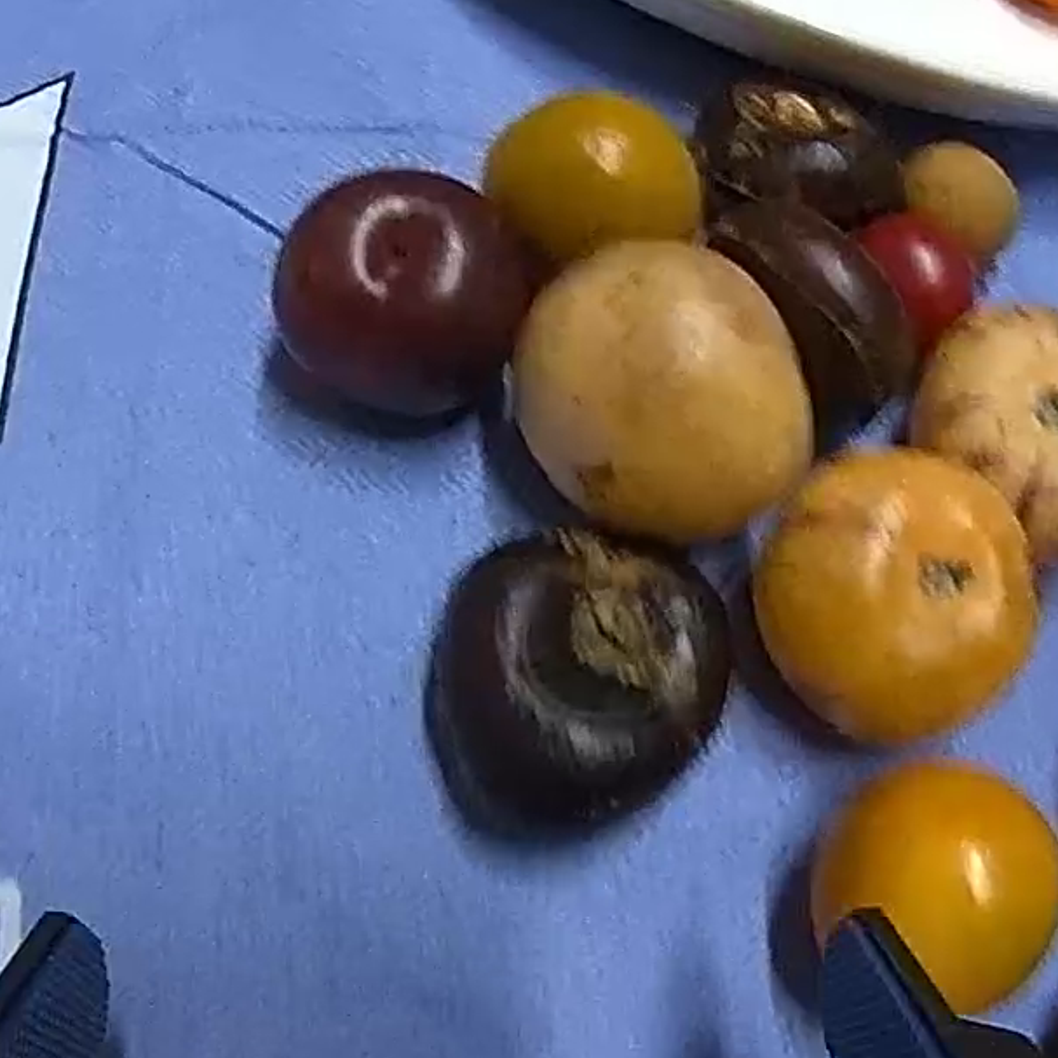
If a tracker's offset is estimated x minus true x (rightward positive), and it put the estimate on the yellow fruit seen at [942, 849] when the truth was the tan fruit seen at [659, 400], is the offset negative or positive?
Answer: Positive
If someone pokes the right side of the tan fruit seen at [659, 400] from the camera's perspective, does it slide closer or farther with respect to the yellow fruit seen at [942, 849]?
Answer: Farther
